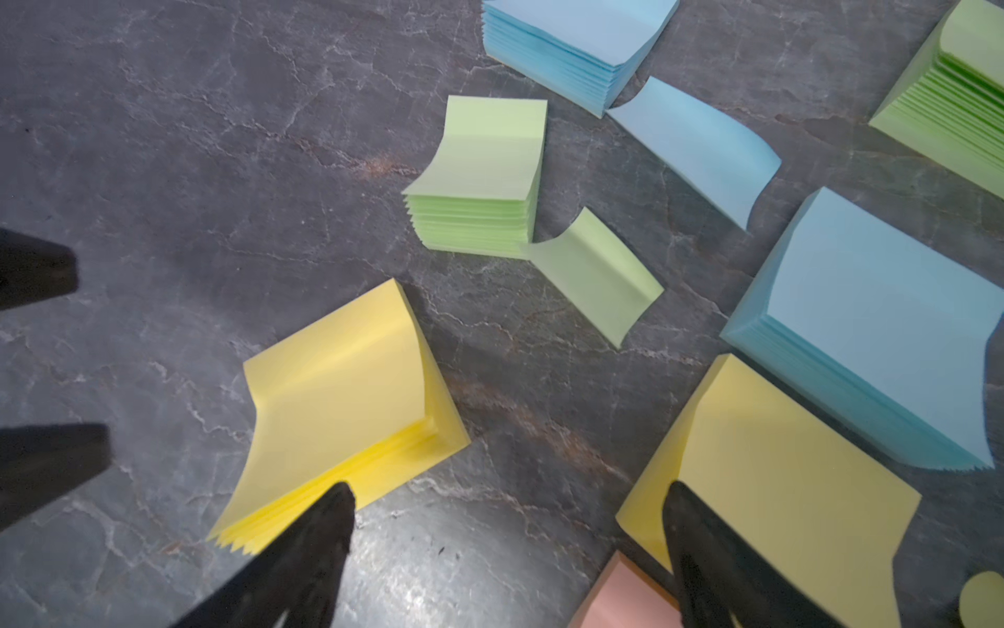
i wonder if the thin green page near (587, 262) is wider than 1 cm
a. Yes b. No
a. Yes
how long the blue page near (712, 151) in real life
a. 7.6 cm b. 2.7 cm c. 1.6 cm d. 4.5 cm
a. 7.6 cm
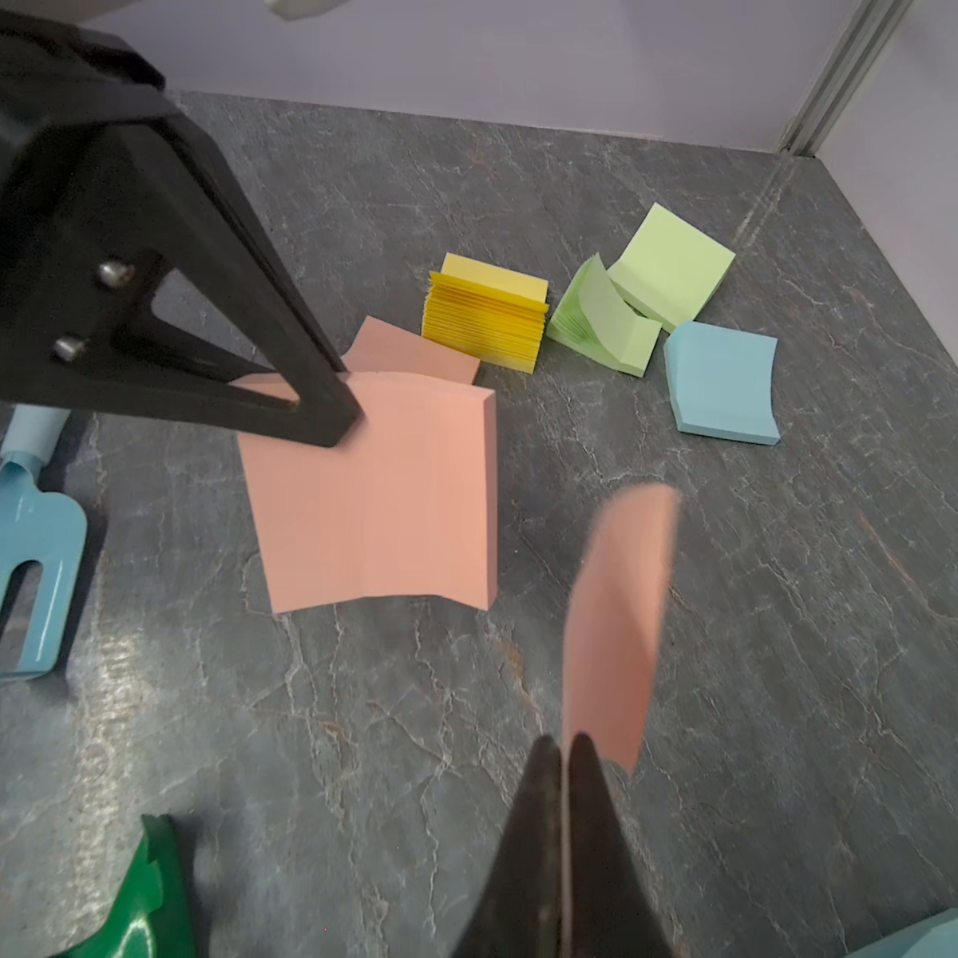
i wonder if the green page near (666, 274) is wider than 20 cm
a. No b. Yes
a. No
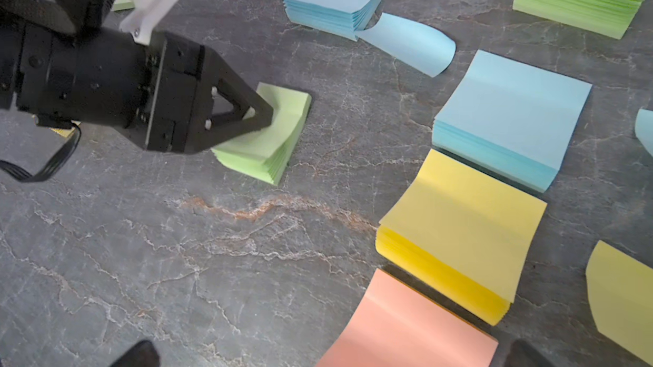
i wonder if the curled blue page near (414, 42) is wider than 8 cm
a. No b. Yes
a. No
